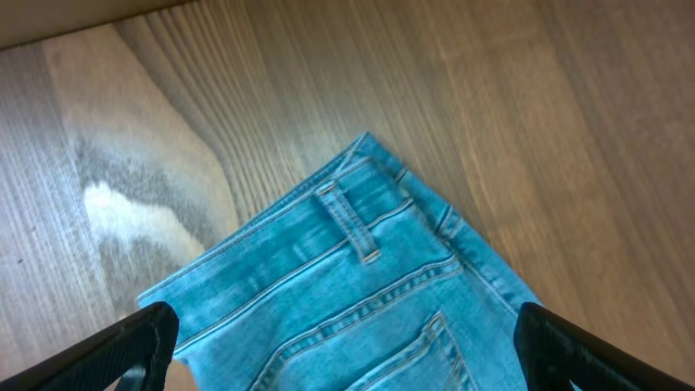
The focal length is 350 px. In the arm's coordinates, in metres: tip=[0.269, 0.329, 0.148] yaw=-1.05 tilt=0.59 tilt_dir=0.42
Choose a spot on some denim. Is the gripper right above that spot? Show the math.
Denim: pixel (355, 294)
Where the gripper would land: (332, 271)
Gap right in the image ≈ 0.017 m
Gap up in the image ≈ -0.017 m
Image right, in the arm's axes = (cos(yaw), sin(yaw)) = (cos(-1.05), sin(-1.05)) = (0.498, -0.867)
Image up, in the arm's axes = (-sin(yaw), cos(yaw)) = (0.867, 0.498)
Move = gap right × image right + gap up × image up = 0.017 × (0.498, -0.867) + (-0.017) × (0.867, 0.498) = (-0.006, -0.023) m
Target = tip + move = (0.269, 0.329) + (-0.006, -0.023) = (0.263, 0.306) m
Distance to move = √((-0.006)² + (-0.023)²) = 0.024 m
Lined up (within 0.02 m)? 0.024 ≥ 0.02, so no
